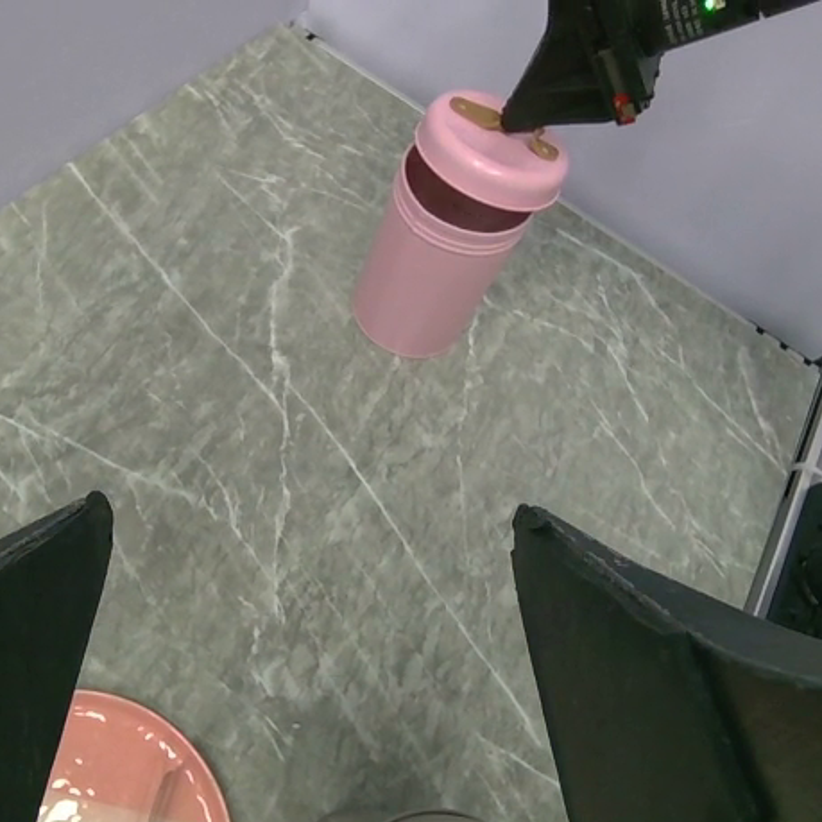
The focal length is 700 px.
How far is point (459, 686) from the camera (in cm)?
49.8
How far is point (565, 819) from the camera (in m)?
0.472
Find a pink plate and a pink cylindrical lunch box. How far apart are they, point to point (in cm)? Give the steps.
Pink plate: at (131, 792), depth ≈ 41.8 cm
Pink cylindrical lunch box: at (470, 187), depth ≈ 45.7 cm
Difference across the image ≈ 43.2 cm
Depth difference = 45.7 − 41.8 = 3.9 cm
Distance = √(difference across the image² + depth difference²) = √(43.2² + 3.9²) = 43.4 cm
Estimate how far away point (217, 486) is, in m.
0.527
